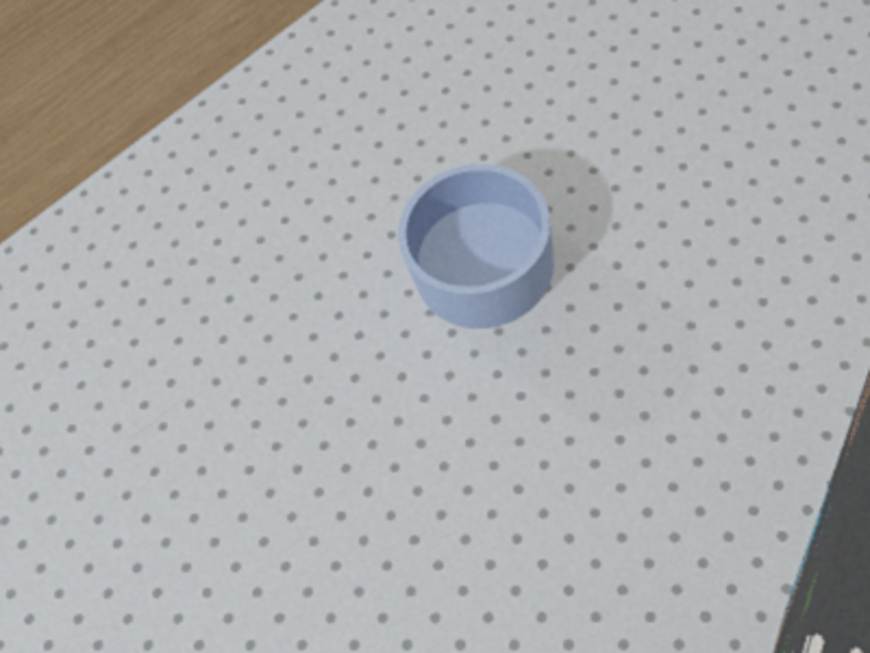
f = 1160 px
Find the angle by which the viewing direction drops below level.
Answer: 60 degrees
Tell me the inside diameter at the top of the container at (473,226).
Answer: 48 mm
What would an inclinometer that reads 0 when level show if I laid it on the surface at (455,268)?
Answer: 0 degrees
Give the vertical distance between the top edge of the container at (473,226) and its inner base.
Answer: 20 mm
